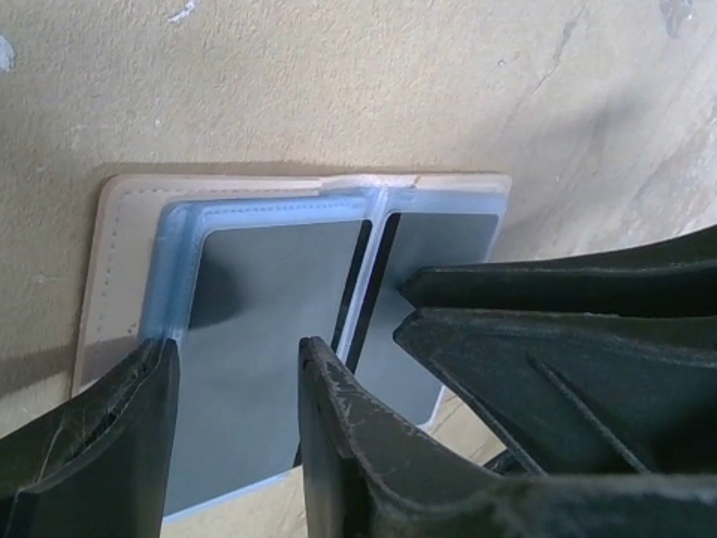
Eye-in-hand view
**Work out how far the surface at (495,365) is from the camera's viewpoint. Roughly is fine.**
Close to 19 centimetres.

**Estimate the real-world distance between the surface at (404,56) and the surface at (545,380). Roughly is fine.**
Roughly 10 centimetres in a straight line.

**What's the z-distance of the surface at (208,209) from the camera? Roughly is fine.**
Maybe 14 centimetres.

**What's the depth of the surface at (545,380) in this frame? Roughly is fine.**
Depth: 18 centimetres.

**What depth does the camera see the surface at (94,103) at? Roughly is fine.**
About 12 centimetres.

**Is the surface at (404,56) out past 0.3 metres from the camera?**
no

